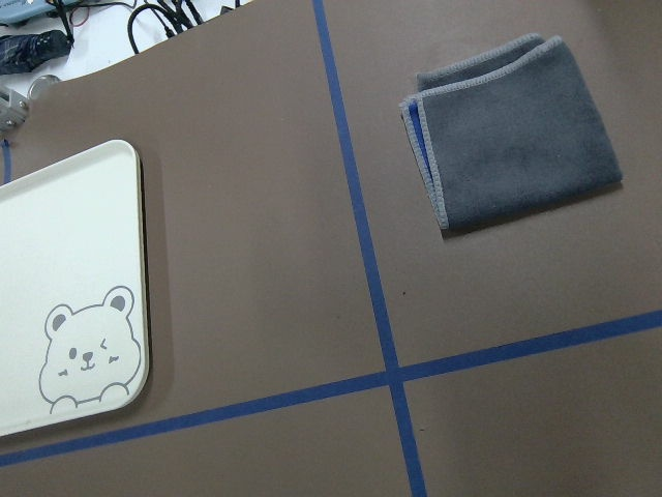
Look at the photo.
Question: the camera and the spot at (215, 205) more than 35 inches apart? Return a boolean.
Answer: false

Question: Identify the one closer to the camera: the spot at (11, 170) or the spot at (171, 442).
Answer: the spot at (171, 442)

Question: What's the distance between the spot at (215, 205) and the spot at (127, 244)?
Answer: 3.8 inches

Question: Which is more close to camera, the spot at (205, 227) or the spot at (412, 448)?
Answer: the spot at (412, 448)

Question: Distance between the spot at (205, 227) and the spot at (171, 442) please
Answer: 7.2 inches

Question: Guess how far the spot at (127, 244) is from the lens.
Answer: 18.0 inches

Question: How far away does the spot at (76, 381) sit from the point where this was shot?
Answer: 17.0 inches

